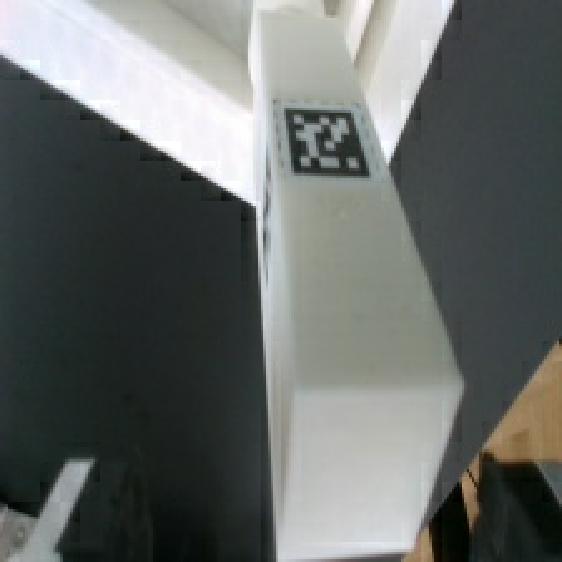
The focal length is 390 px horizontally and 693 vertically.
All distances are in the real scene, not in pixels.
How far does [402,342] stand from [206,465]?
28.1cm

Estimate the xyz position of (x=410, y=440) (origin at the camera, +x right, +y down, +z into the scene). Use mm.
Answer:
(22, 16, 70)

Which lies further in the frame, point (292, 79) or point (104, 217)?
point (104, 217)

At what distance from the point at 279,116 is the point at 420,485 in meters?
0.064

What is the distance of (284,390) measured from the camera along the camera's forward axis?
74 millimetres

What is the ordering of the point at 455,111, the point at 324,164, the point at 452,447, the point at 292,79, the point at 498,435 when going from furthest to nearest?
the point at 498,435, the point at 452,447, the point at 455,111, the point at 292,79, the point at 324,164

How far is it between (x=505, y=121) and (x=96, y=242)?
23.4cm

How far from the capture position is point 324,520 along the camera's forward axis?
7.7cm

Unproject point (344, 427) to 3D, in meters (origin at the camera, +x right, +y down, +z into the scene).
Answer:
(0.010, 0.015, 0.068)

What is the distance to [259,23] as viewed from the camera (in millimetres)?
141

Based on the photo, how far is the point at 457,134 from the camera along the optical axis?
8.39 inches

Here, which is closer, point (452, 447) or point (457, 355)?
point (457, 355)

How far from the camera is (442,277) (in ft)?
0.825

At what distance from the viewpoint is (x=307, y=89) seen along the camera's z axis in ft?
0.390

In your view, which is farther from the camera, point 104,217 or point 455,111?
point 104,217

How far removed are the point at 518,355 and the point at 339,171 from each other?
0.238 meters

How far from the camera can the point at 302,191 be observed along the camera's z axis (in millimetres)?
92

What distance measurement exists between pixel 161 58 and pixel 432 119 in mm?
137

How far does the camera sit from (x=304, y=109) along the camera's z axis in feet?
0.370

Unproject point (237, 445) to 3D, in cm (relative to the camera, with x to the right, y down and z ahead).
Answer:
(-3.8, 7.6, 31.6)

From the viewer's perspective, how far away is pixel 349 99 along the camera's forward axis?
11.8 cm

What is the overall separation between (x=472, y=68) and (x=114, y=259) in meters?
0.211

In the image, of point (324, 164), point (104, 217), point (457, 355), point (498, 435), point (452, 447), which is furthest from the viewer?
point (498, 435)
